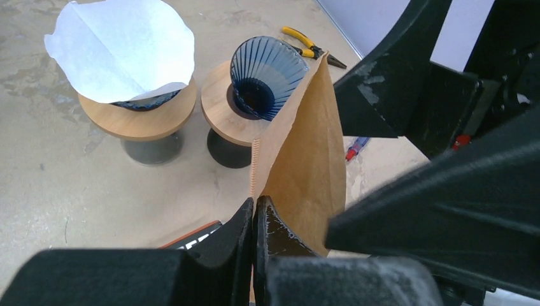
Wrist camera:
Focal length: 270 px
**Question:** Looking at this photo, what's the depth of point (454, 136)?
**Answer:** 5.6 in

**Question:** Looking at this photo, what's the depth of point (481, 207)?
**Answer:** 3.2 in

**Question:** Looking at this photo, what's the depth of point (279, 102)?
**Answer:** 13.5 in

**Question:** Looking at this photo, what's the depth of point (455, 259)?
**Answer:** 3.5 in

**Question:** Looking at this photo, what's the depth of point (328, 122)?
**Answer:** 5.8 in

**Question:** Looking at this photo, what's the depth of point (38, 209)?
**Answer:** 13.7 in

